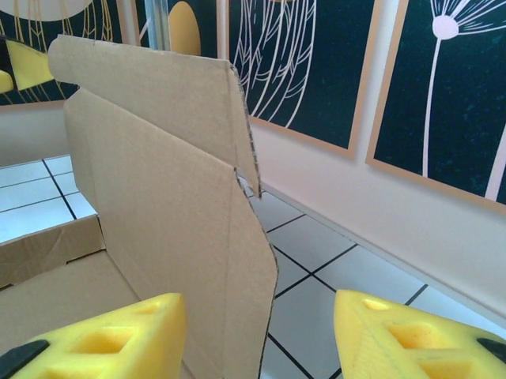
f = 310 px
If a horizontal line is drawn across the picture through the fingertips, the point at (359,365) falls below it.
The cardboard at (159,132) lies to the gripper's left.
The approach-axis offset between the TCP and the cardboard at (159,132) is 12.4 cm.
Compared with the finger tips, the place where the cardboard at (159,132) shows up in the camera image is higher.
